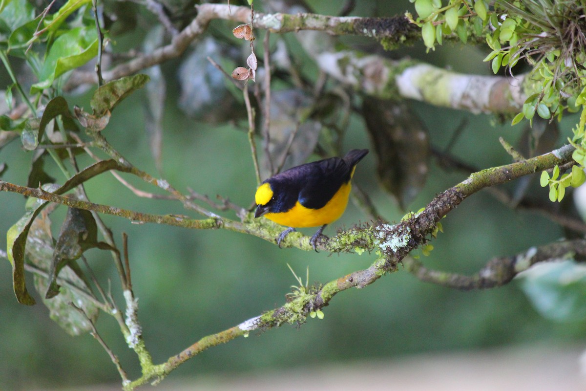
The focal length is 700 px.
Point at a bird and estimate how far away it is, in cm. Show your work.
Pixel: (308, 194)
Edges: (257, 217), (368, 152)
Span in the image = √((368 − 257)² + (217 − 152)²) = 129 px
Physical span ≈ 10.0 cm
Distance = focal length × physical span / span in the image = 700 × 10.0 / 129 = 54.3 cm
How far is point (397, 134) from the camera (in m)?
0.61
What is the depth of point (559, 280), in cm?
62.2
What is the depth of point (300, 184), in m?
0.54
